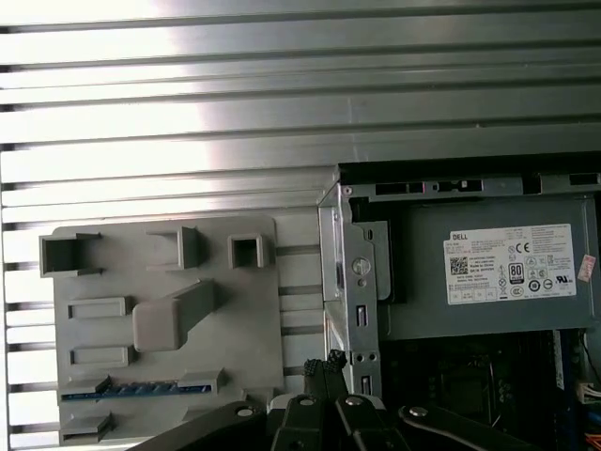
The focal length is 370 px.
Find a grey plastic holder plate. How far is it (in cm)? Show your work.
Position in the image: (237, 340)
Endpoints: (56, 334), (279, 322)
Apparent size = sqrt((279 - 56)^2 + (334 - 322)^2) = 223 px
Real size ≈ 21.7 cm
Distance = focal length * real size / apparent size = 370 * 21.7 / 223 = 36.0 cm
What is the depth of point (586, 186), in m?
0.210
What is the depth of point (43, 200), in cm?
36.9
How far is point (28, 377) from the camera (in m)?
0.363
